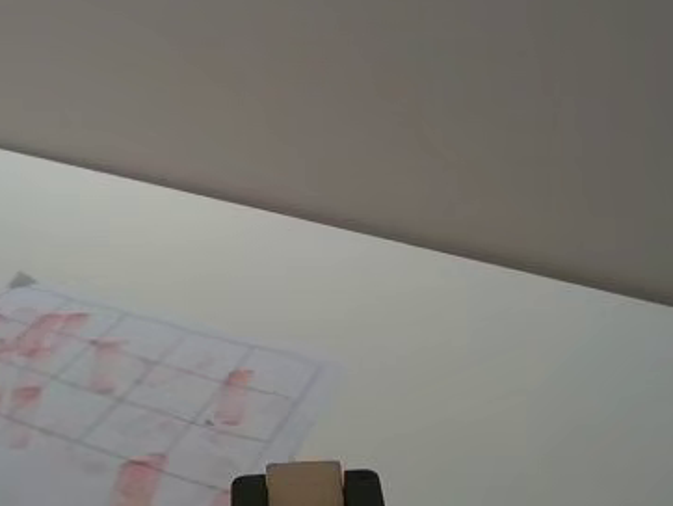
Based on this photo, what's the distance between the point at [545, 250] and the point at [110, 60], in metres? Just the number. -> 0.324
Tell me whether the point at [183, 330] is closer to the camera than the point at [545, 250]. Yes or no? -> Yes.
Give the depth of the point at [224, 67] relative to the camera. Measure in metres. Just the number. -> 0.487
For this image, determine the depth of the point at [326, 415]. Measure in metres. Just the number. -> 0.333
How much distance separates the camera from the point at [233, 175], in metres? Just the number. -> 0.520
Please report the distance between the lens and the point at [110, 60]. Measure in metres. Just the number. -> 0.521
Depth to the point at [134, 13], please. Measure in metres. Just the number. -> 0.497
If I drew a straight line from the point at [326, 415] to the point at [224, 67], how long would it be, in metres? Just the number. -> 0.259
